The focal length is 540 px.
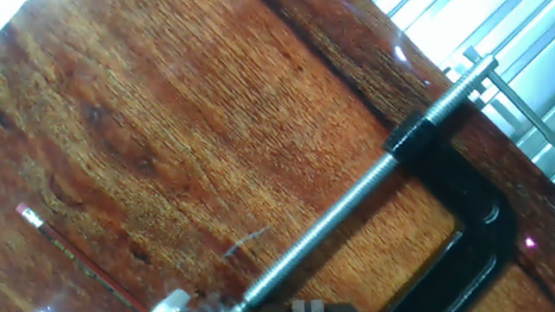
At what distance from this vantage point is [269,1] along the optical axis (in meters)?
0.429

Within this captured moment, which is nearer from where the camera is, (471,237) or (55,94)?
(471,237)

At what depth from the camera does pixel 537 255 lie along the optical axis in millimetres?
414

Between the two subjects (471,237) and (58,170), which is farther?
(58,170)

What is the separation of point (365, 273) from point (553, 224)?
0.508 feet

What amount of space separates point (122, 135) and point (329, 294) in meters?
0.206

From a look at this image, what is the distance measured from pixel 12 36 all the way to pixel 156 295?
9.11 inches

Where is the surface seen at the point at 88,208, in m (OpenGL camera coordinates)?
(-0.147, -0.041, -0.433)

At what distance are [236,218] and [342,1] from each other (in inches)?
7.53

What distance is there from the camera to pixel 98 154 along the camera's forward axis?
0.434 meters

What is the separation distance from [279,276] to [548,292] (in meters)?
0.215

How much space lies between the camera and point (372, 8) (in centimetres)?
42.5

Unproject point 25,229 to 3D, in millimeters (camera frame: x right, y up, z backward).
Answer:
(-194, -57, -435)

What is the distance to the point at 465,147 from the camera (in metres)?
0.418

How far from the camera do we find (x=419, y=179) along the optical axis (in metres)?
0.410

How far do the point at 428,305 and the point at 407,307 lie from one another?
0.052 feet

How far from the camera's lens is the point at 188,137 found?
430 mm

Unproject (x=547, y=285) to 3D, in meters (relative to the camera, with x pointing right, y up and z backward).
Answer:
(0.214, -0.103, -0.414)

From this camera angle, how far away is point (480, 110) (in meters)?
0.420

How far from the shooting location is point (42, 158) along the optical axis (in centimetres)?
43.6
